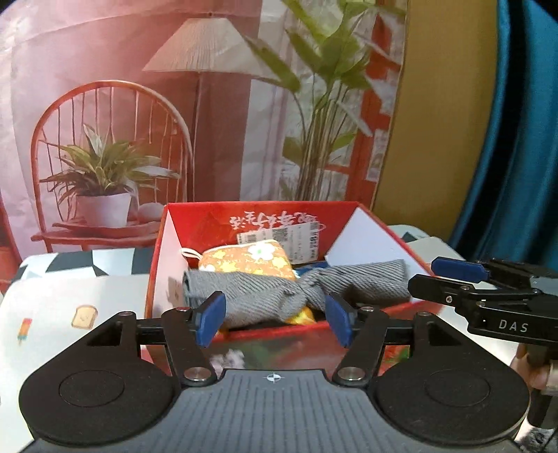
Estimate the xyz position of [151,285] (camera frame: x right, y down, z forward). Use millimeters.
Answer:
(-108, 46, 201)

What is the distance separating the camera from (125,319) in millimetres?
82

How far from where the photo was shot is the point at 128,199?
50.7 centimetres

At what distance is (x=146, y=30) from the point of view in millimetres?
344

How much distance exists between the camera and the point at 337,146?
0.598 m

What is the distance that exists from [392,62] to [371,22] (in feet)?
0.392

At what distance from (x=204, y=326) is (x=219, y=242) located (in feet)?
0.936

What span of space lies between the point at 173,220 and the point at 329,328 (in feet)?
0.830

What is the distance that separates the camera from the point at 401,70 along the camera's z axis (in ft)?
1.710

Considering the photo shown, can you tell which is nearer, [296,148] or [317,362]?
[317,362]

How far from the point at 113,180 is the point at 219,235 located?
310 mm

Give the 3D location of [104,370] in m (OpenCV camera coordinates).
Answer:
(-0.046, 0.037, 0.051)

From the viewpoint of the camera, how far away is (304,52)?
455 millimetres

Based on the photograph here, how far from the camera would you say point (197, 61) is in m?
0.412

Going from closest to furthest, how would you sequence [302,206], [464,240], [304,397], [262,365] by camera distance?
[304,397]
[262,365]
[302,206]
[464,240]

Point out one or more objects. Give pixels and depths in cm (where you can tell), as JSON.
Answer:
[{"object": "printed backdrop", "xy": [174, 122], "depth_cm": 46.3}, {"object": "white mat", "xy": [62, 306], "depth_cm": 28.3}, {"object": "grey knitted cloth", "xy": [279, 292]}, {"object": "teal curtain", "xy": [516, 139]}, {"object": "orange flowered pouch", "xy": [251, 259], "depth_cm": 35.3}, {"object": "open red box", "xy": [369, 223], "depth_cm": 37.8}]

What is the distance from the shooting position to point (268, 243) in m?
0.379

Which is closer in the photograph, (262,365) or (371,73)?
(262,365)
